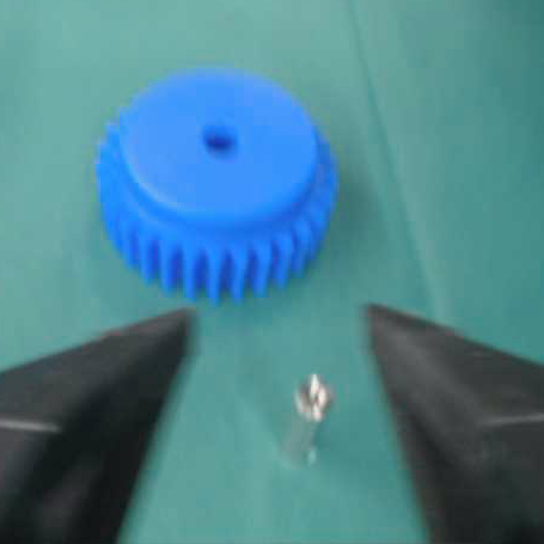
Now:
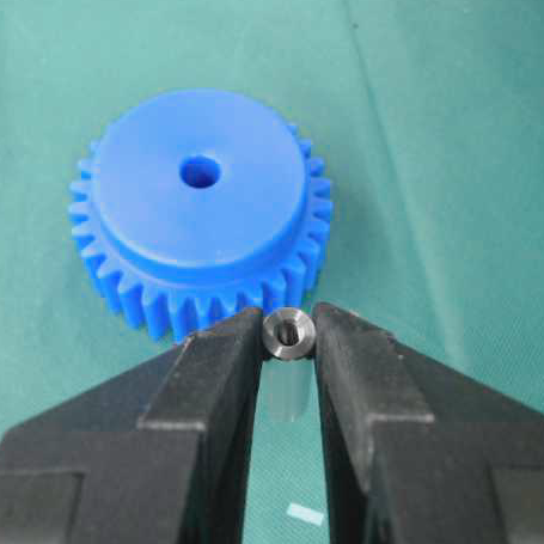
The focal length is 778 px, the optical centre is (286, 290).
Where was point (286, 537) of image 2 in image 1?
[294, 509]
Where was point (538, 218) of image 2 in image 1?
[528, 258]
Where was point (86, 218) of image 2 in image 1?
moved
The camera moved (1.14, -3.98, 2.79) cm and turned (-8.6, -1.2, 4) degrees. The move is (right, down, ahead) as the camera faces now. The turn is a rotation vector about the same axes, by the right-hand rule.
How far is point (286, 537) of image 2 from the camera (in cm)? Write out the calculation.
In image 1: (294, 509)
Lens distortion: small
With the camera's turn undone = (294, 509) rotated by (8.6, 1.2, -4) degrees = (321, 386)
Shift in y = 386 - 537 = -151 px
Pixels from centre = 386 - 290 = 96 px
Depth = (focal length × move down - pixels from centre × move ahead) / shift = (778 × (-3.98) - 96 × 2.79) / (-151) = (-3096.44 - 267.84) / (-151) = -3364.28 / (-151) = 22.3 cm
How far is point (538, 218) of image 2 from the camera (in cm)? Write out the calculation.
In image 1: (528, 258)
Lens distortion: small
With the camera's turn undone = (528, 258) rotated by (8.6, 1.2, -4) degrees = (544, 121)
Shift in y = 121 - 218 = -97 px
Pixels from centre = 121 - 290 = -169 px
Depth = (focal length × move down - pixels from centre × move ahead) / shift = (778 × (-3.98) - (-169) × 2.79) / (-97) = (-3096.44 - (-471.51)) / (-97) = -2624.93 / (-97) = 27.1 cm
